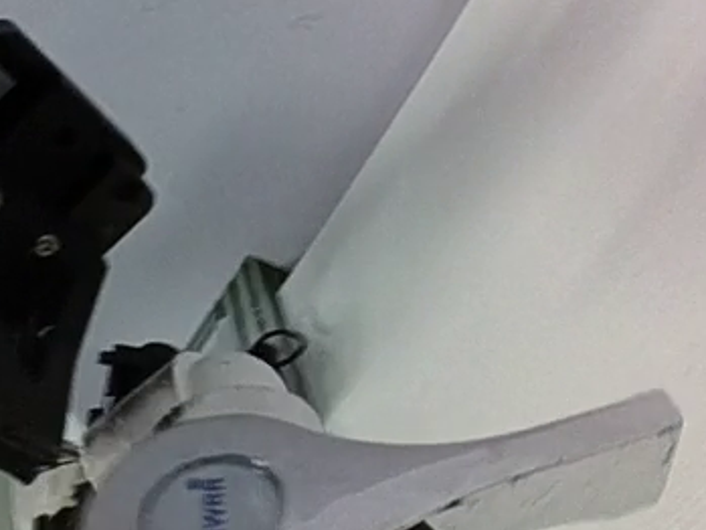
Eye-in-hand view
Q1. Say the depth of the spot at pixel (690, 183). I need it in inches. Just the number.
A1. 12.7

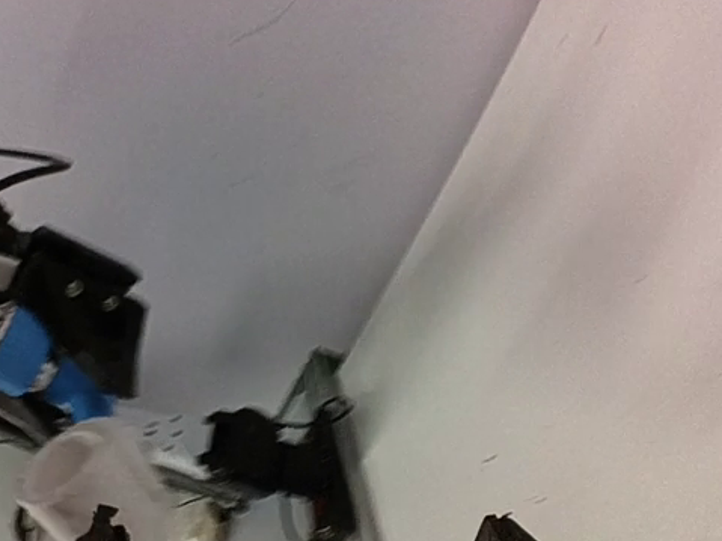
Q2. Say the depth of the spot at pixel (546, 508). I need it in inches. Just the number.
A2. 12.3

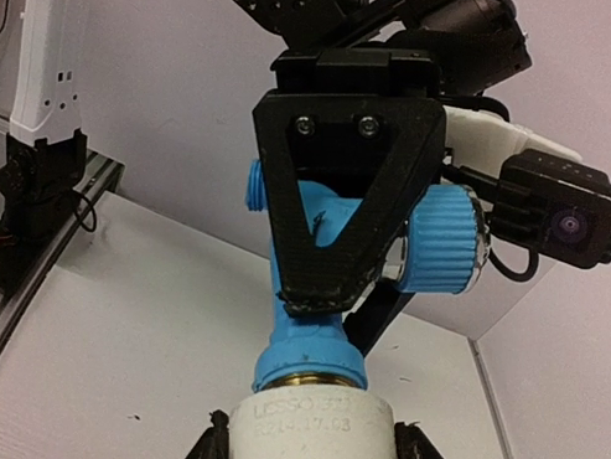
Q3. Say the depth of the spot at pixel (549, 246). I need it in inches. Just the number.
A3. 5.9

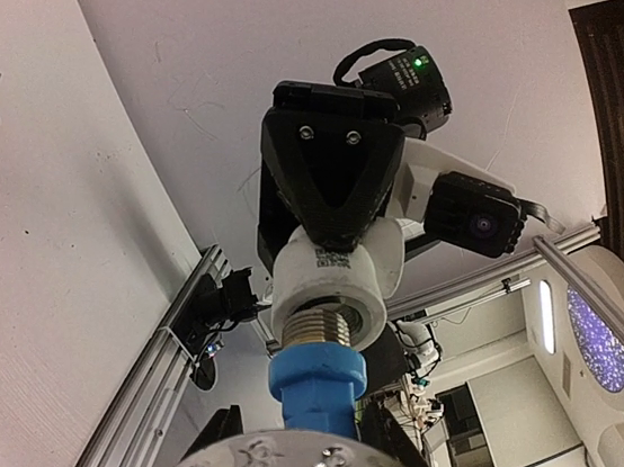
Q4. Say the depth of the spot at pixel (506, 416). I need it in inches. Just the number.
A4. 174.2

